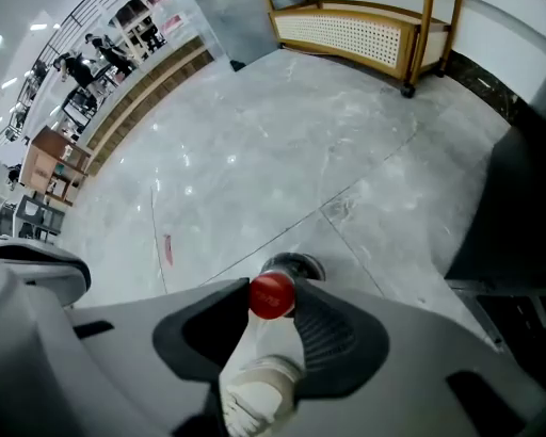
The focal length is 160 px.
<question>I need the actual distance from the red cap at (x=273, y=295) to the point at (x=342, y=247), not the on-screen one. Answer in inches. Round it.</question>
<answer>Approx. 8 inches</answer>
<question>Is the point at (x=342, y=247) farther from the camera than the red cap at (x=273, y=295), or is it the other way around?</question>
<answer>The point at (x=342, y=247)</answer>
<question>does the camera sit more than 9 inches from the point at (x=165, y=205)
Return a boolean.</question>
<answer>True</answer>
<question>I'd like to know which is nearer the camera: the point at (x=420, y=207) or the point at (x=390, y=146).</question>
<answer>The point at (x=420, y=207)</answer>
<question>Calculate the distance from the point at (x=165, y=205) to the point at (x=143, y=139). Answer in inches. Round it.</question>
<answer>Approx. 25 inches</answer>
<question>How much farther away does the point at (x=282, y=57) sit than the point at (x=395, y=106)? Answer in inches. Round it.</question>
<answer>Approx. 9 inches</answer>
